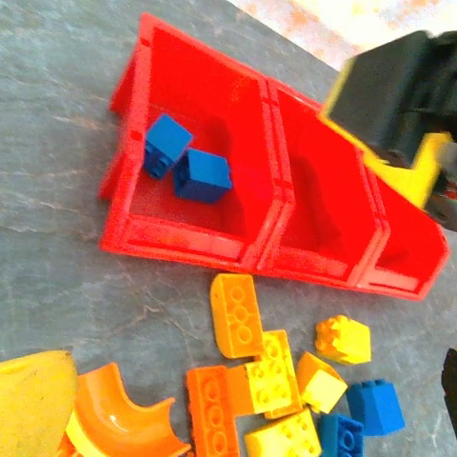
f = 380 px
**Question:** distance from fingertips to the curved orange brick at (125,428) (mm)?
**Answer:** around 164 mm

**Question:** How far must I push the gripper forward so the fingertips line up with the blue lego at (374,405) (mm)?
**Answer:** around 156 mm

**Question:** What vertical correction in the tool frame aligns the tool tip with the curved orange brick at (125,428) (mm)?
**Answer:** down: 126 mm

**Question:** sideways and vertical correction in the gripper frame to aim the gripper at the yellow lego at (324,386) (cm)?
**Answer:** right: 5 cm, down: 17 cm

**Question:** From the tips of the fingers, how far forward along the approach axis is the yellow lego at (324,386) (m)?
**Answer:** around 0.15 m

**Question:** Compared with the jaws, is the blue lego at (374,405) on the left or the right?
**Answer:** right

